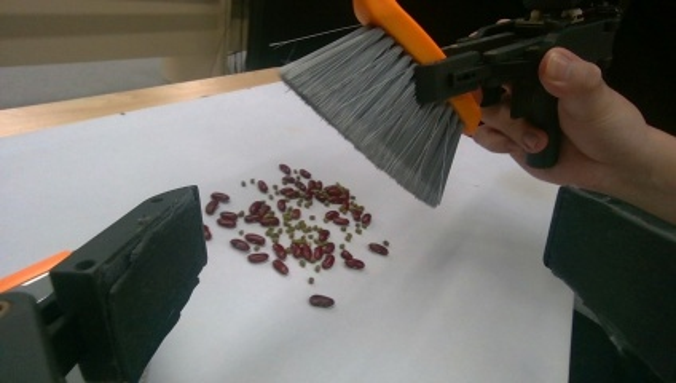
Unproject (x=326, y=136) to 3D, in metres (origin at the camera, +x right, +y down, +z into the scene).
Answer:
(-0.014, -0.073, 0.468)

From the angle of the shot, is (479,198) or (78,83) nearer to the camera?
(479,198)

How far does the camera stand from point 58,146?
1.069 feet

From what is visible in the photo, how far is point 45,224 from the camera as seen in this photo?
24.8 cm

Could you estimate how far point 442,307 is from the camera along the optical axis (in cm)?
26.4

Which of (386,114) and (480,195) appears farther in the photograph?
(480,195)

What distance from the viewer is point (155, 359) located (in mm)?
189

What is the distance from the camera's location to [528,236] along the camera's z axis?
14.57 inches

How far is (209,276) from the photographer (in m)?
0.242

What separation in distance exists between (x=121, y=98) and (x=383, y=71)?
1.421ft

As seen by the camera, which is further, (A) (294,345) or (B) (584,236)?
(A) (294,345)

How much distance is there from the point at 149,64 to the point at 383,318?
1591 millimetres

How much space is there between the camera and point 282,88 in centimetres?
58.6

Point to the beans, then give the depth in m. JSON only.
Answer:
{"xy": [295, 222], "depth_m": 0.309}

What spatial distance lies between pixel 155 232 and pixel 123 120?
0.393m

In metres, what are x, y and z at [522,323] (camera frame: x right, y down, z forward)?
(0.145, 0.104, 0.268)

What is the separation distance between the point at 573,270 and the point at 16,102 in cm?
165.5

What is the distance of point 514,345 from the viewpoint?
24.9 centimetres
